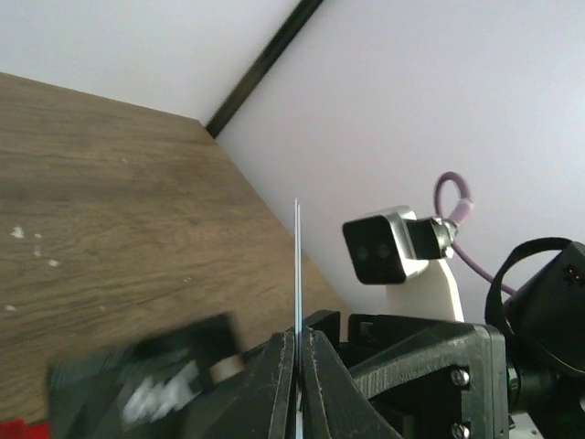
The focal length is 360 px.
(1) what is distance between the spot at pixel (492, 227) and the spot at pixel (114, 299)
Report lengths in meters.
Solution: That's roughly 0.625m.
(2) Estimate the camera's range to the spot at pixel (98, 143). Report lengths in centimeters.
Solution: The camera is 54.1cm from the spot at pixel (98, 143).
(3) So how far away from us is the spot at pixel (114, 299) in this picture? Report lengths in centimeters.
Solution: Looks like 37.6cm.
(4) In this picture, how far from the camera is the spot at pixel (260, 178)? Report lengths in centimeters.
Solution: 86.9cm, roughly.
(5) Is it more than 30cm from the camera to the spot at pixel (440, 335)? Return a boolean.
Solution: False
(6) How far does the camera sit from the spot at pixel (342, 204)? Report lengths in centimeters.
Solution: Its depth is about 78.2cm.
